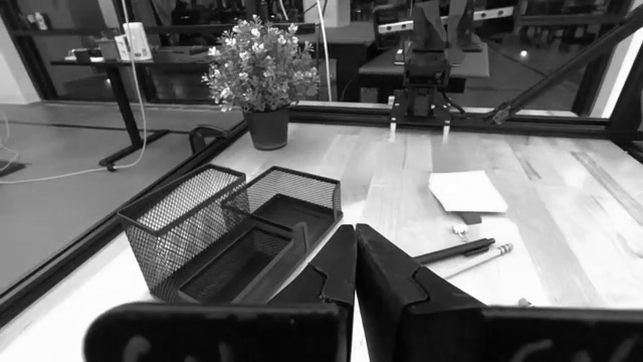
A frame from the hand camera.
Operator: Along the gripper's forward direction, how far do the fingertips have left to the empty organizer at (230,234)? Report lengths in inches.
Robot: 8.1
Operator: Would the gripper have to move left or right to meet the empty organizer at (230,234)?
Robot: left
